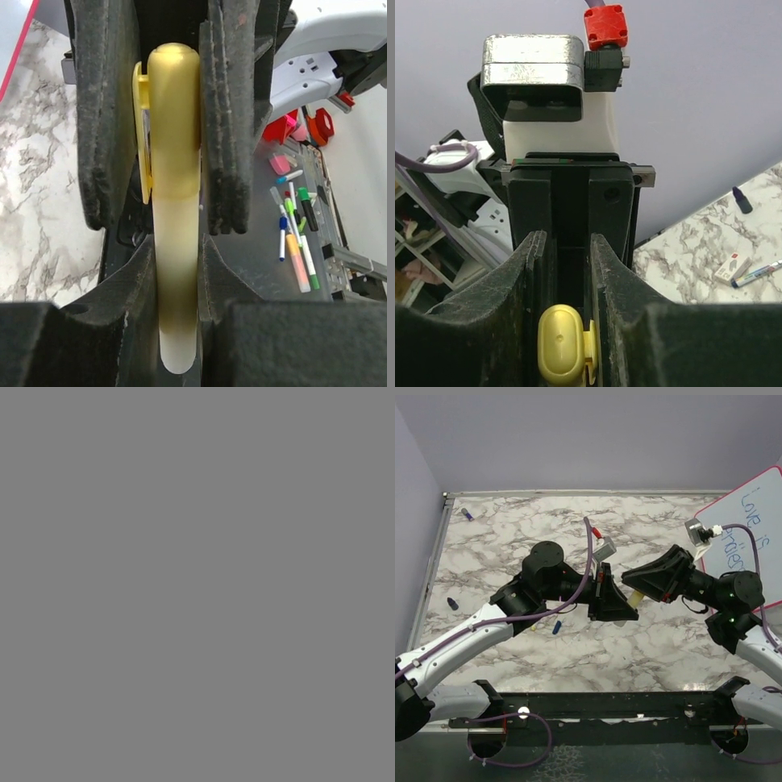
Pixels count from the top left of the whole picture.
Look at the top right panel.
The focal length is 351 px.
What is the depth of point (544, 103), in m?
0.154
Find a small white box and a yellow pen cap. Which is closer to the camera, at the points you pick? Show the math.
Small white box: at (732, 268), depth ≈ 57.0 cm
Yellow pen cap: at (561, 346), depth ≈ 9.4 cm
Compare the depths: 9.4 < 57.0
Answer: yellow pen cap
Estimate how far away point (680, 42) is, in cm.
67.2
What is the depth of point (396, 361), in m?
0.031
